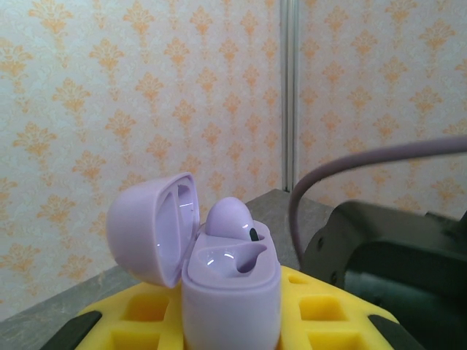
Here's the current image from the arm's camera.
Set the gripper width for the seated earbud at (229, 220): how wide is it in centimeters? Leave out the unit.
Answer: 1.2
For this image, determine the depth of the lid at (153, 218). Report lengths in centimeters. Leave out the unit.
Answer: 5.5
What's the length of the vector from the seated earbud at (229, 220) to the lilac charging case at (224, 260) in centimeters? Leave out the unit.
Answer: 1.2
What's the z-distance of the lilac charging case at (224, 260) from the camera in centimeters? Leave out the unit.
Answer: 6.5
